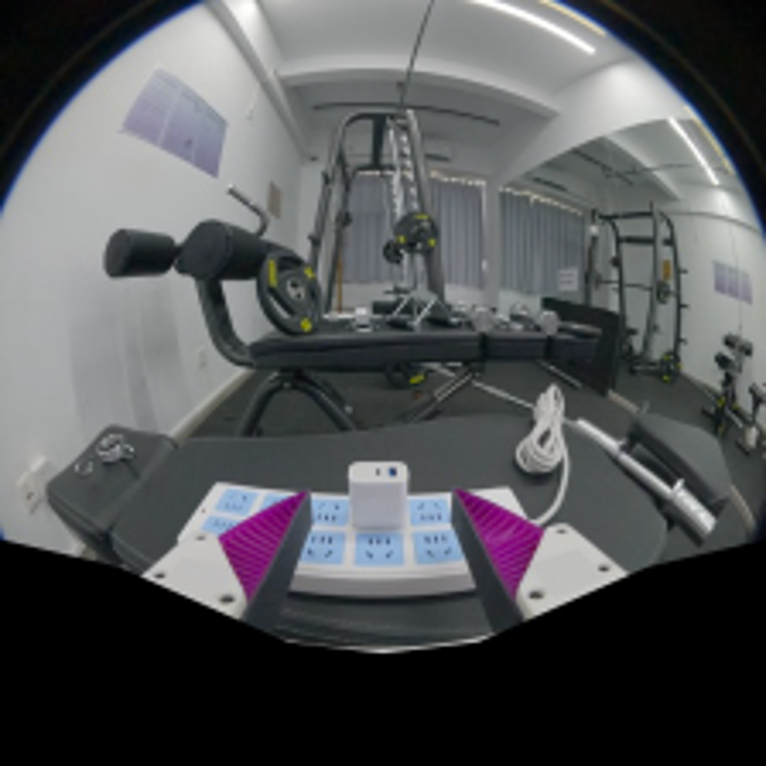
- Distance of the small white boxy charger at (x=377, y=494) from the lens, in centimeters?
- Approx. 21.3 centimeters.
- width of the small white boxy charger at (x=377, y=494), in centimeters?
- Approx. 4.1 centimeters.
